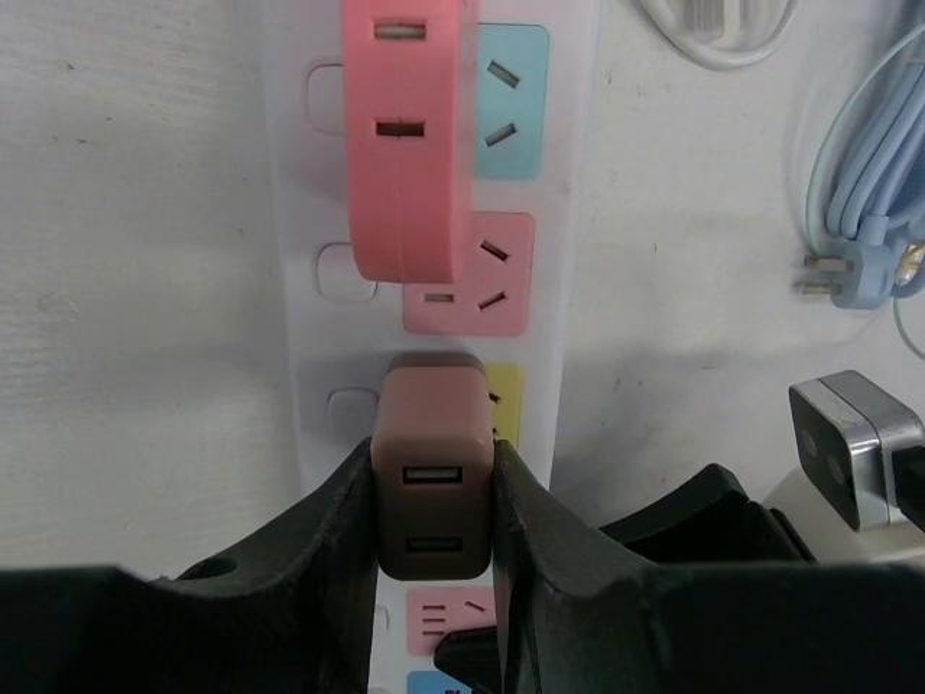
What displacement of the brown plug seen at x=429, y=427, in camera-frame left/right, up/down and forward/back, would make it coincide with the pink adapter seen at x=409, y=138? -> 0.2cm left / 5.3cm up / 2.2cm back
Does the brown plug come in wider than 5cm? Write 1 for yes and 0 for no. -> 0
